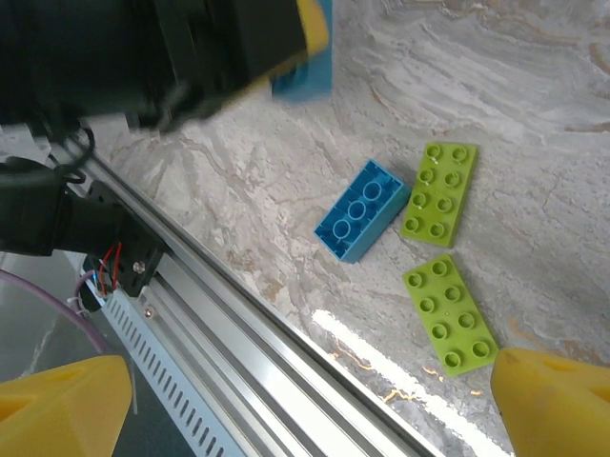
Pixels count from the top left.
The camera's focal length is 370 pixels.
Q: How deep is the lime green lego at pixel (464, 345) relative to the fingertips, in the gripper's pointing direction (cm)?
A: 8.6 centimetres
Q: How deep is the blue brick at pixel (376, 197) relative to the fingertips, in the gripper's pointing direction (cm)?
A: 16.5 centimetres
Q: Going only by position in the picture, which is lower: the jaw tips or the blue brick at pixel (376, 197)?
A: The jaw tips
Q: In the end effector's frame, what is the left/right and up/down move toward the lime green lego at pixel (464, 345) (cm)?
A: 8.6 centimetres to the right, 7.2 centimetres down
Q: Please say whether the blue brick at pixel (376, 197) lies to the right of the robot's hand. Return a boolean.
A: True
